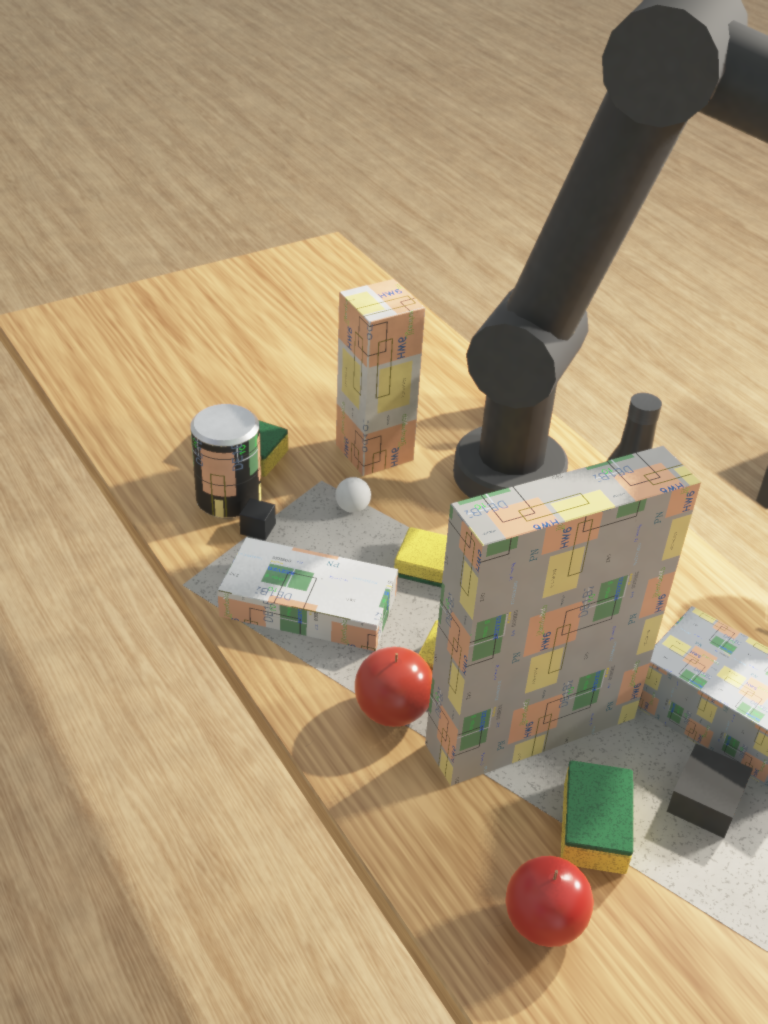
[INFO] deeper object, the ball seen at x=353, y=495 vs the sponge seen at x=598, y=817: The ball
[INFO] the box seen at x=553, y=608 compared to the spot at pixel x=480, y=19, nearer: The box seen at x=553, y=608
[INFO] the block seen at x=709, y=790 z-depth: 3.4ft
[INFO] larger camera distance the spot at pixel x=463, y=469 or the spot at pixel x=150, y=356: The spot at pixel x=150, y=356
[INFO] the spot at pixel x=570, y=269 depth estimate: 3.8ft
